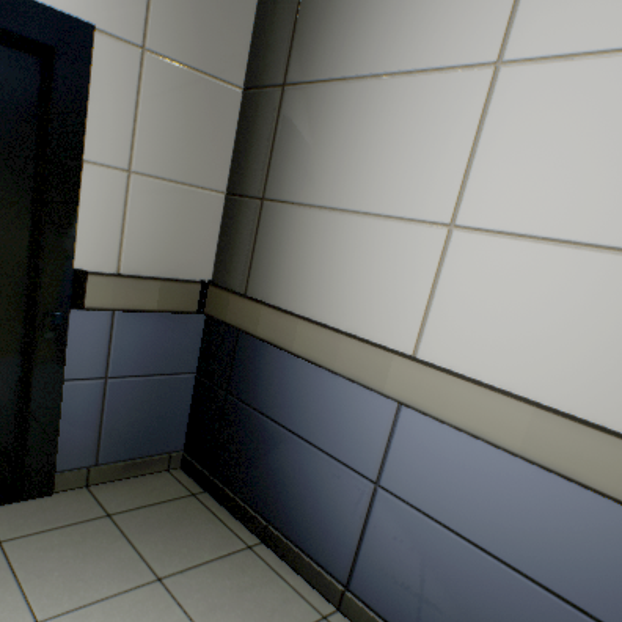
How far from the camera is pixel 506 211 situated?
171 cm

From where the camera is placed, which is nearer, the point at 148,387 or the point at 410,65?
the point at 410,65

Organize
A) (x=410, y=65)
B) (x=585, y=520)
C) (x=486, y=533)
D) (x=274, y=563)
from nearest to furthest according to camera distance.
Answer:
1. (x=585, y=520)
2. (x=486, y=533)
3. (x=410, y=65)
4. (x=274, y=563)

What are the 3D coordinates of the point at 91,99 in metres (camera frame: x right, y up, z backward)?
(-0.92, 0.87, -2.10)

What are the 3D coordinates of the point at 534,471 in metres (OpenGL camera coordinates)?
(0.67, -0.50, -1.60)

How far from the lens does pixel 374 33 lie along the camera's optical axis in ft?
6.86

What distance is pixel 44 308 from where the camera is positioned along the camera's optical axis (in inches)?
82.5

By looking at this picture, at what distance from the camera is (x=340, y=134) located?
2183mm

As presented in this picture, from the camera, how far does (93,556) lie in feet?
6.45

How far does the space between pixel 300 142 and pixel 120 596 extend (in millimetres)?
2056

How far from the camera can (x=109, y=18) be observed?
6.83 feet

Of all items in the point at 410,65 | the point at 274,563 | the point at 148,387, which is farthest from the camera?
the point at 148,387

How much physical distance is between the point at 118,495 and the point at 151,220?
4.67 ft

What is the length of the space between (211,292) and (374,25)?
137 centimetres

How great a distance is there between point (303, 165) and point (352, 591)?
1837 millimetres

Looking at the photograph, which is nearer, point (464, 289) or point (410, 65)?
point (464, 289)

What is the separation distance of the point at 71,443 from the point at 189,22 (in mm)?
2050

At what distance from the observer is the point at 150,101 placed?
2280 millimetres

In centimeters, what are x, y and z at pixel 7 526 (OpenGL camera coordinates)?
(-136, -97, -200)

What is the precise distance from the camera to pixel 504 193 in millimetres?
1720

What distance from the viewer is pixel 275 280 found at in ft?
7.90

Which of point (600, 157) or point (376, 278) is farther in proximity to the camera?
point (376, 278)

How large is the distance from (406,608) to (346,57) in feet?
7.13
